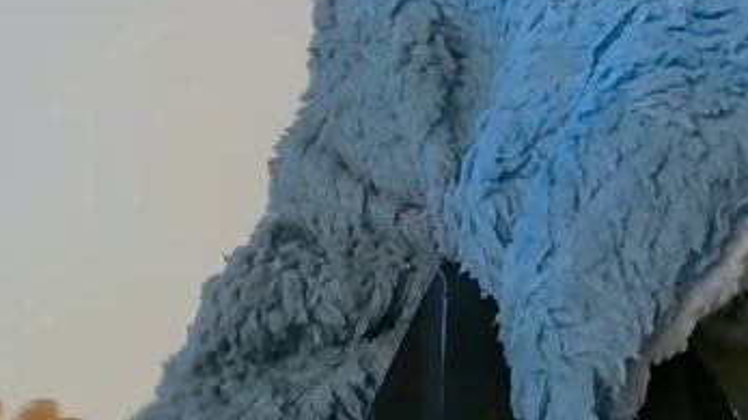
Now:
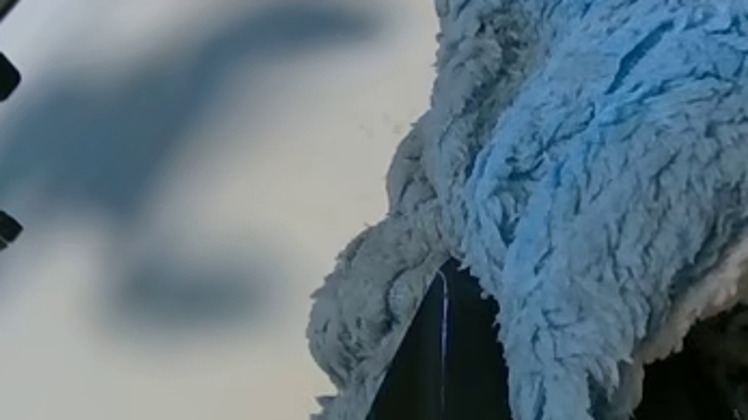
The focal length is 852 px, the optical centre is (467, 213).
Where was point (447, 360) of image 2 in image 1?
on the gripper
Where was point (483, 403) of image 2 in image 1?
on the gripper
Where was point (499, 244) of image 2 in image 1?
moved
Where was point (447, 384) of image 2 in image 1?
on the gripper
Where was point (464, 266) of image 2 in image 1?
on the gripper
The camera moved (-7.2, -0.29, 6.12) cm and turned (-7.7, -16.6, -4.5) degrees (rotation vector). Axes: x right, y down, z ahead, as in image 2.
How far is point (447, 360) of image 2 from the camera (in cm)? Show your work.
Match in image 1: it moves with the camera, so can't triangulate
Depth ≈ 8.5 cm
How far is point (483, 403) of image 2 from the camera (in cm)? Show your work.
Match in image 1: it moves with the camera, so can't triangulate
Depth ≈ 8.1 cm
